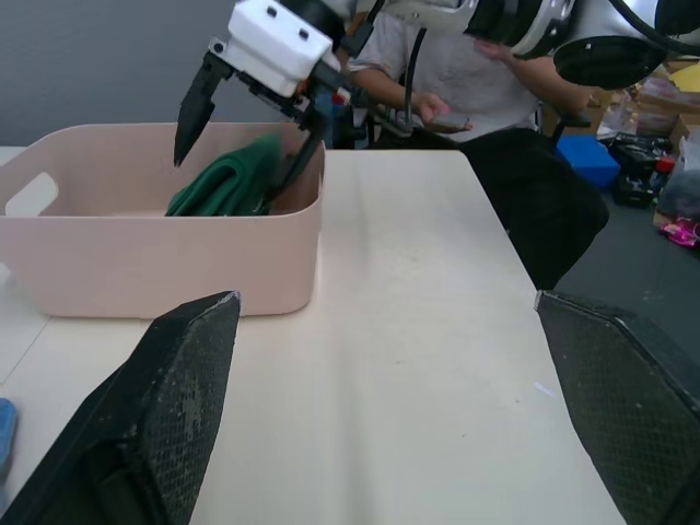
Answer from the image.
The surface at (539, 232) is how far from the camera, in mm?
871 millimetres
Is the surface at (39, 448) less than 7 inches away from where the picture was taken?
no
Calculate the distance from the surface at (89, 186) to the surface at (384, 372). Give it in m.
0.337 metres
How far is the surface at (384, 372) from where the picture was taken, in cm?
30.7 centimetres
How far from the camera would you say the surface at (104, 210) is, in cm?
43.5 centimetres
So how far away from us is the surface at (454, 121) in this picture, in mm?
1041 millimetres
